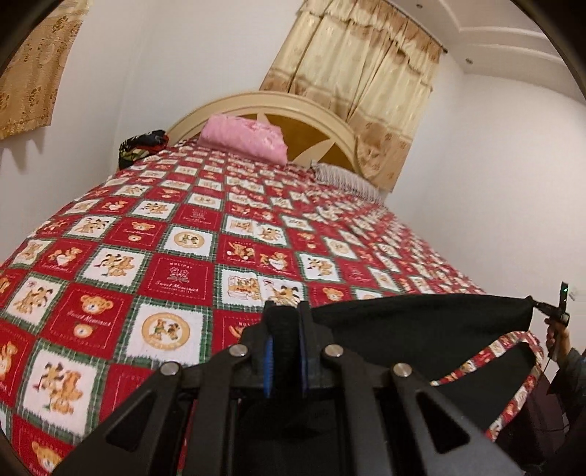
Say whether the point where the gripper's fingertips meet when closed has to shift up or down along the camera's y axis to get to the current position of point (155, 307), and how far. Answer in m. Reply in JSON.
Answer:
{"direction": "down", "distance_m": 0.030}

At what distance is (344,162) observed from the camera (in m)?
1.748

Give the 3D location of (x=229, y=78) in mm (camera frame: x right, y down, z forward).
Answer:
(-421, -1280, 1276)

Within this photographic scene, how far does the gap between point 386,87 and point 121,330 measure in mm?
2268

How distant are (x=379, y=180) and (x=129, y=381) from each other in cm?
212.9

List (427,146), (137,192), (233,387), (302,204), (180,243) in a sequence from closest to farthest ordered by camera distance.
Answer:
(233,387), (180,243), (137,192), (302,204), (427,146)

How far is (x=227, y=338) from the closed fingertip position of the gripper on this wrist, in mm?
132

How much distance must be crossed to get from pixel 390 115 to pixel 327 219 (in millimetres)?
1596

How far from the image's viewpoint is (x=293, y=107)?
4.733ft

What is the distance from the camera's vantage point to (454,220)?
1598 millimetres

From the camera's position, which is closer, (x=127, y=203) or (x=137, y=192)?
(x=127, y=203)

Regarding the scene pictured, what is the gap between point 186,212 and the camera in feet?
1.390

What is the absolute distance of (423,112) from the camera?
159.3 cm

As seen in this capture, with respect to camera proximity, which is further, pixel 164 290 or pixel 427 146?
pixel 427 146

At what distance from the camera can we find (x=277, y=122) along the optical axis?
1482 mm

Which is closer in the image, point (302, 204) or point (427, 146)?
point (302, 204)

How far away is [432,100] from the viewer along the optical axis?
153.2 cm

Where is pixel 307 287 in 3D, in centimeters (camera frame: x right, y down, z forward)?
(3.5, 6.2, 35.8)

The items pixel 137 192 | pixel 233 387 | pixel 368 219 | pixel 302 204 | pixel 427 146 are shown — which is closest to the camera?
pixel 233 387

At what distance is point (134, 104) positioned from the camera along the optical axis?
1.167 meters

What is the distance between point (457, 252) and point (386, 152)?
1089mm

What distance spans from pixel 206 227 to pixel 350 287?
29.4cm

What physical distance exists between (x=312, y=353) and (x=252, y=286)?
251mm

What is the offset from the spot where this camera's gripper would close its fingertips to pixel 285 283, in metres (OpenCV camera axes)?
(0.000, 0.019, 0.222)

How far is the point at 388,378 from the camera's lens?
0.061 metres

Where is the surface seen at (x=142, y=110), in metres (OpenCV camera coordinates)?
(-1.109, -1.078, 1.216)

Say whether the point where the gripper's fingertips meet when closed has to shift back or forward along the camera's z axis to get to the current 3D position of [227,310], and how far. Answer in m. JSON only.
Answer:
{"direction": "forward", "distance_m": 0.133}
